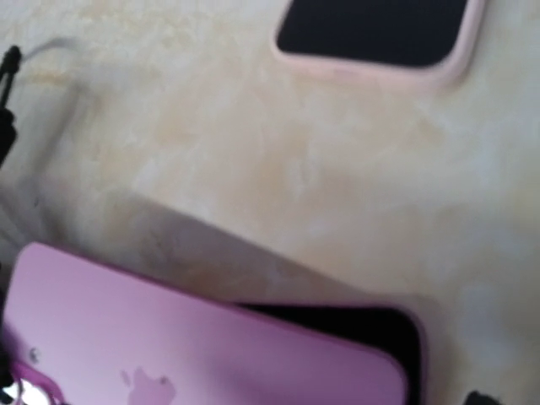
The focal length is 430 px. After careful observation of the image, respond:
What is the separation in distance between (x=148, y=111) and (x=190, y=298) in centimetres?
10.6

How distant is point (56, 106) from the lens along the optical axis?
25.3 centimetres

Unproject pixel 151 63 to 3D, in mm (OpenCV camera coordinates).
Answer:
(-59, -72, 214)

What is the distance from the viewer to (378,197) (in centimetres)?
13.9

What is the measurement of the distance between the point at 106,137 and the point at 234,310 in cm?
12.9

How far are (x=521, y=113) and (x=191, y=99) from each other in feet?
0.444

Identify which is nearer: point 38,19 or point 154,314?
point 154,314

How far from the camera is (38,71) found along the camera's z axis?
28.1 centimetres

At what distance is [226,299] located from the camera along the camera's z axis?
15.7 cm

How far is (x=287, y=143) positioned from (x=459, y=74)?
66mm

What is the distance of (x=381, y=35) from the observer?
0.450 ft

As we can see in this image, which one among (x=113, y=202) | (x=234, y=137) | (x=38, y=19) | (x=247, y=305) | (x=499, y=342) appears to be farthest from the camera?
(x=38, y=19)

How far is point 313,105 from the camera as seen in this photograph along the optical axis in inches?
6.27

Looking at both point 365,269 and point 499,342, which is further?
point 365,269

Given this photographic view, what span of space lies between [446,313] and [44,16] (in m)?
0.346

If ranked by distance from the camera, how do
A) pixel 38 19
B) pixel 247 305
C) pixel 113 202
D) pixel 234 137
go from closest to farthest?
pixel 247 305
pixel 234 137
pixel 113 202
pixel 38 19

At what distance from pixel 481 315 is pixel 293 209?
7.2 centimetres

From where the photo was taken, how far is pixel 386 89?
14.6cm

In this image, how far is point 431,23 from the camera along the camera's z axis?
0.129m

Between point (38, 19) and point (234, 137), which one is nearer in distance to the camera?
point (234, 137)

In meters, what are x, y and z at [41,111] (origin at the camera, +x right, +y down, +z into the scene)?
(-0.148, -0.060, 0.261)

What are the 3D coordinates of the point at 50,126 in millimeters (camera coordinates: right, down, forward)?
(-135, -48, 250)

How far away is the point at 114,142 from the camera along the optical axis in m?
0.212
